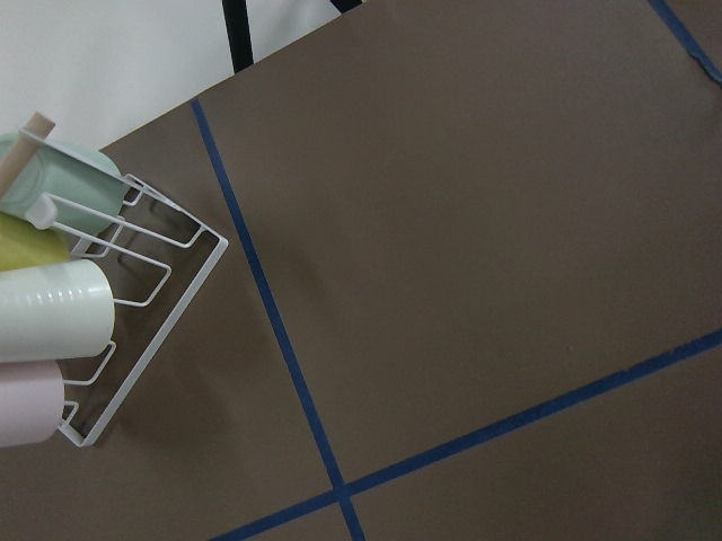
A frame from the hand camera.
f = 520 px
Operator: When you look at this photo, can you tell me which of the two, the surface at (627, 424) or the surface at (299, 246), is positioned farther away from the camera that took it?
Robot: The surface at (299, 246).
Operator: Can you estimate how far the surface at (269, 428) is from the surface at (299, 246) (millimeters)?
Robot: 156 millimeters.
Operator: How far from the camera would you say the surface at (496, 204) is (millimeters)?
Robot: 425 millimeters.
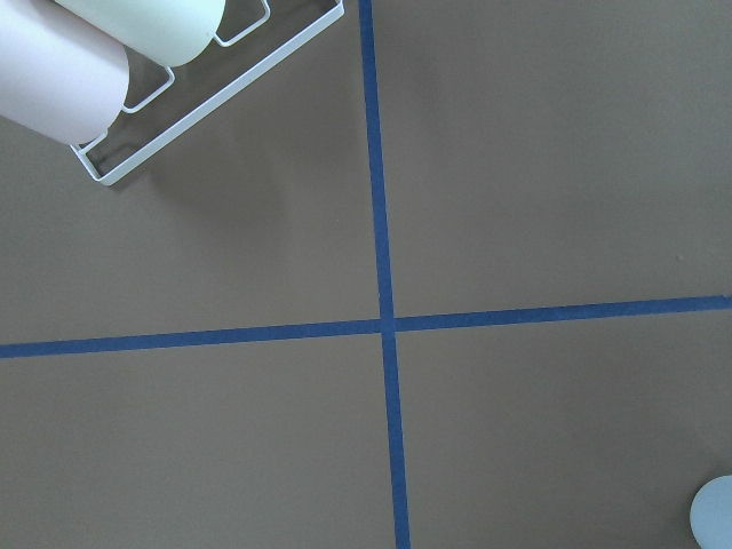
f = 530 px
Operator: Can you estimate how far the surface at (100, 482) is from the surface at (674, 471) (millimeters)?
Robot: 403 millimeters.
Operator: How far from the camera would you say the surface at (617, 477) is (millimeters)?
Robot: 361 millimeters.
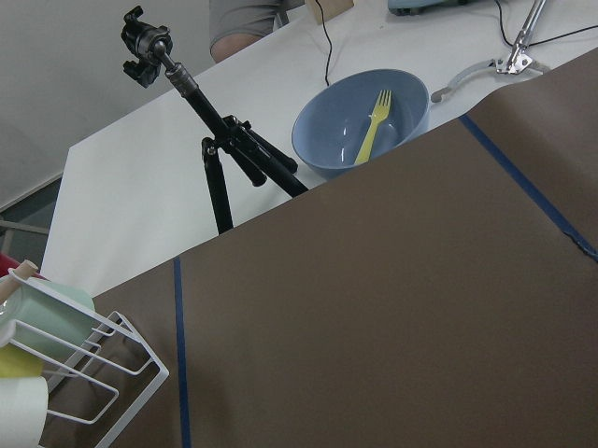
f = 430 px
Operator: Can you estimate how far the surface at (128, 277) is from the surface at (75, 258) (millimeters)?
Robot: 174 millimeters.
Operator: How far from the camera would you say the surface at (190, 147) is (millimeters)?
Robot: 907 millimeters.
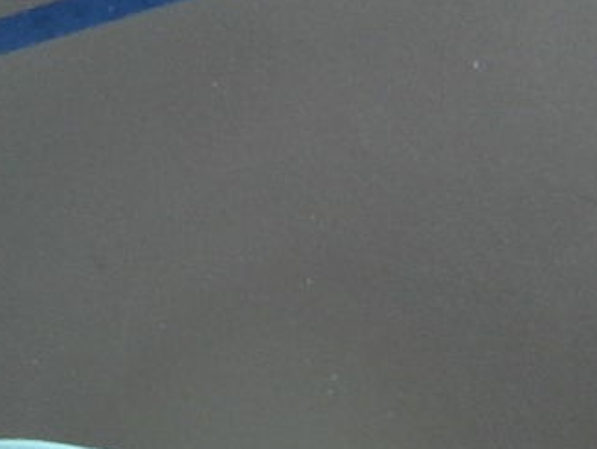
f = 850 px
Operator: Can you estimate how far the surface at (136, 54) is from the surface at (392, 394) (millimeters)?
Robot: 109 millimeters.
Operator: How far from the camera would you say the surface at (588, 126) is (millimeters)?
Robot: 195 millimeters.
